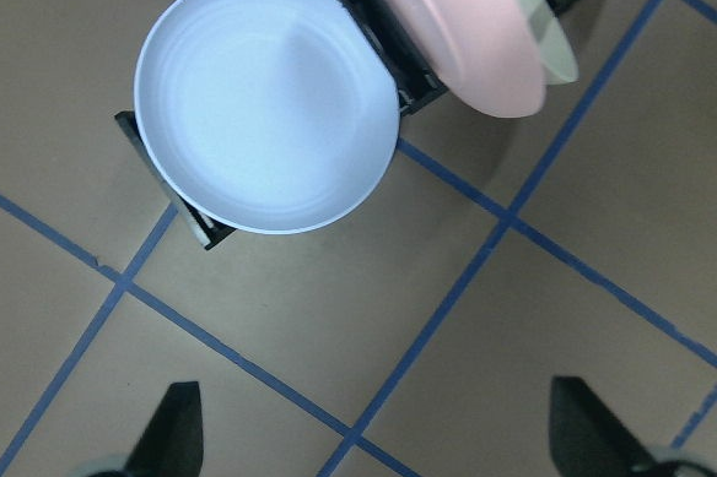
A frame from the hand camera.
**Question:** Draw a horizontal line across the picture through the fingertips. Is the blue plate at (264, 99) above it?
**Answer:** Yes.

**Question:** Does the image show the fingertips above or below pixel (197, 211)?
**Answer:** In the image, the fingertips are below pixel (197, 211).

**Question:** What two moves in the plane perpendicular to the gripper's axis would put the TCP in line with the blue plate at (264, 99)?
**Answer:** Go 6.5 centimetres to the left and 9.3 centimetres up.

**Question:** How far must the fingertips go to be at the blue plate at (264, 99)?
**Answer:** Estimated at 32.3 centimetres.

